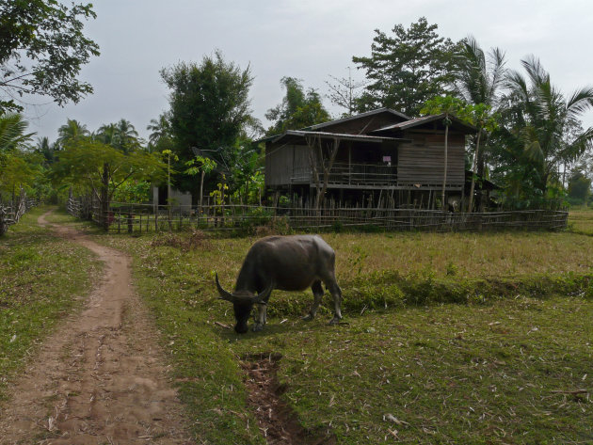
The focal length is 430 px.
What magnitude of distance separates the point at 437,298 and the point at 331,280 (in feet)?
8.41

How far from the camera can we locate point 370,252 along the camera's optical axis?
1294 centimetres

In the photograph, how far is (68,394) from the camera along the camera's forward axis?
4.37 meters

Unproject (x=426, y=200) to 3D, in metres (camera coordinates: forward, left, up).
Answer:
(25.69, -7.81, 1.30)

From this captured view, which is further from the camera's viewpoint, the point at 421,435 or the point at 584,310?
the point at 584,310

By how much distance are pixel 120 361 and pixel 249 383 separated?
1.66 m

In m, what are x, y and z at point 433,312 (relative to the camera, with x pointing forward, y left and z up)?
(7.66, -2.44, -1.61)

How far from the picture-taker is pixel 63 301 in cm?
776

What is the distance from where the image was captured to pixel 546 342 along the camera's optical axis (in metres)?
5.83

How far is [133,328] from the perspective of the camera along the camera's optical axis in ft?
21.3

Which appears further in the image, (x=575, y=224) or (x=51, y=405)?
(x=575, y=224)

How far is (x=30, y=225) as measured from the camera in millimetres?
23062

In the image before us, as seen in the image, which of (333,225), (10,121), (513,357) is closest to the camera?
(513,357)

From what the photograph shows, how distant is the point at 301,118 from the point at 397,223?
48.0 ft

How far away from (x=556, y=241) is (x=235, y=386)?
18.0 meters

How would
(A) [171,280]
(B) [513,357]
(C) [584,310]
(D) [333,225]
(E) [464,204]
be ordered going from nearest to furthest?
(B) [513,357], (C) [584,310], (A) [171,280], (D) [333,225], (E) [464,204]

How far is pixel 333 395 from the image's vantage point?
436cm

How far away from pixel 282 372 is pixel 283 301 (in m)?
2.67

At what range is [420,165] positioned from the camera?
23578mm

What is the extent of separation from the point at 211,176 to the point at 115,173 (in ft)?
31.6

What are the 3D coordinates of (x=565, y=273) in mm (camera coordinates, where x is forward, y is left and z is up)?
(10273, -6436, -1217)

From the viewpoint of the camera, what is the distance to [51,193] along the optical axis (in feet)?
164

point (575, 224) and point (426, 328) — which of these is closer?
point (426, 328)
